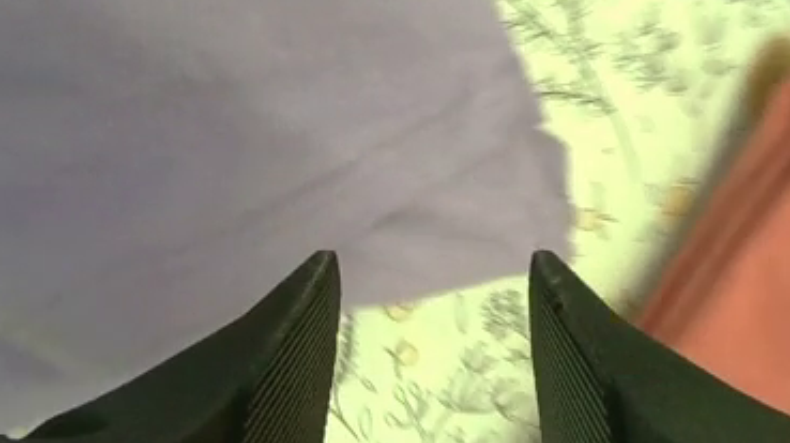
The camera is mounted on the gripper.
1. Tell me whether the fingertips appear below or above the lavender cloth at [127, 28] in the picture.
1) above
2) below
2
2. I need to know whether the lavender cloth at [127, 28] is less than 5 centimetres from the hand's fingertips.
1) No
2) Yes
1
